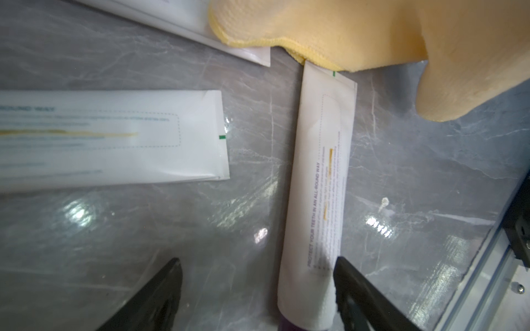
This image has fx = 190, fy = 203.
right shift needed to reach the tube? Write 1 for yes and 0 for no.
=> 1
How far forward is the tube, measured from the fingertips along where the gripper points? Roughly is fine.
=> 3 cm
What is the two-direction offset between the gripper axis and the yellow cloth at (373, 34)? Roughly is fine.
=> 7 cm to the right and 10 cm up
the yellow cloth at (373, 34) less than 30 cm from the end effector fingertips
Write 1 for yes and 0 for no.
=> 1
